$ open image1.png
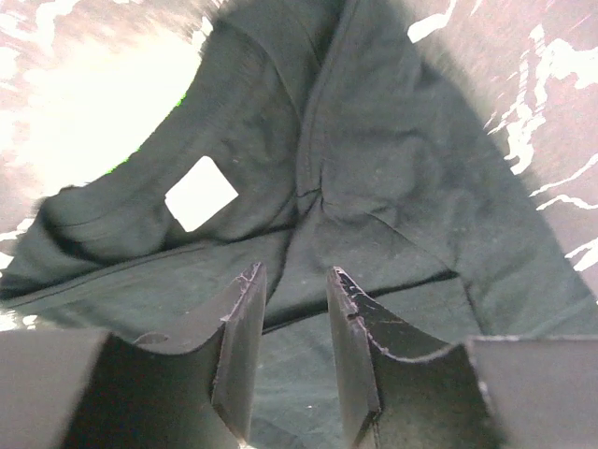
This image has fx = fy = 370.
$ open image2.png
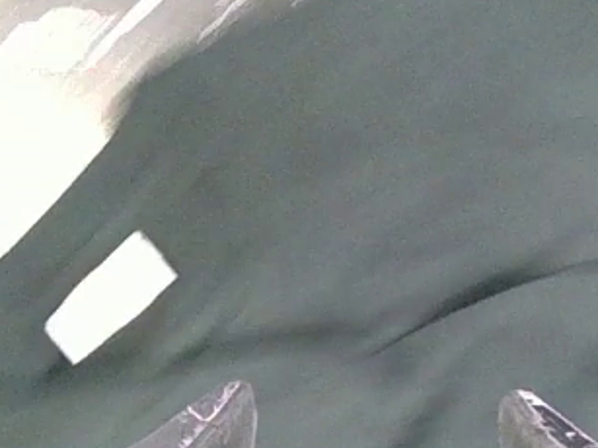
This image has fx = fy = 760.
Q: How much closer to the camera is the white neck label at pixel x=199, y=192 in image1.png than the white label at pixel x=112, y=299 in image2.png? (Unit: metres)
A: 0.093
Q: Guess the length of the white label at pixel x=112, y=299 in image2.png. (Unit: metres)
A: 0.052
